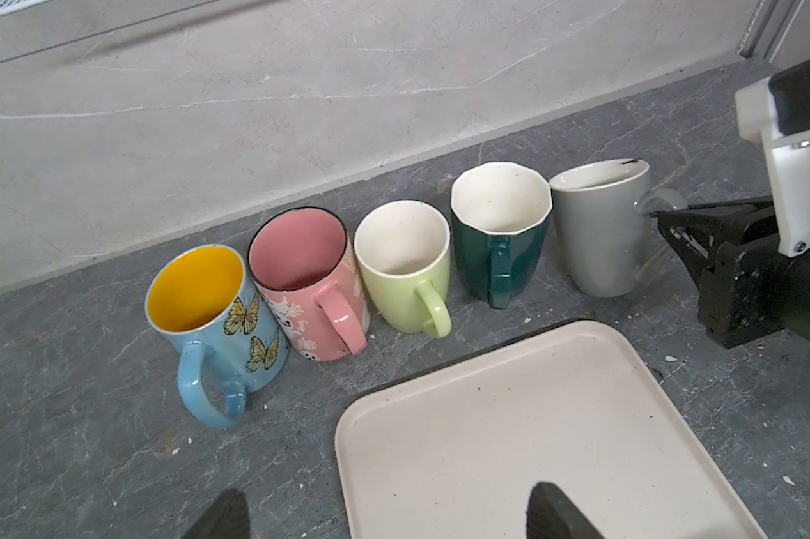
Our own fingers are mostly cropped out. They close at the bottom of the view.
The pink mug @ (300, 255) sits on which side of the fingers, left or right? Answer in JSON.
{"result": "left"}
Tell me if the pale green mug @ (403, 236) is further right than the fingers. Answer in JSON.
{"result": true}
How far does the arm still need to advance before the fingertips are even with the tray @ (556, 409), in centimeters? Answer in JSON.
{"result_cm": 21.3}
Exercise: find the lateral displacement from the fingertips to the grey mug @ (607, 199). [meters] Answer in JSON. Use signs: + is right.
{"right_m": 0.179}
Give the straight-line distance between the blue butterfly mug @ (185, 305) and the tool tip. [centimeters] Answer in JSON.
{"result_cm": 34.1}
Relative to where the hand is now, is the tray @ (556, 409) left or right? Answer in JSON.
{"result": "right"}
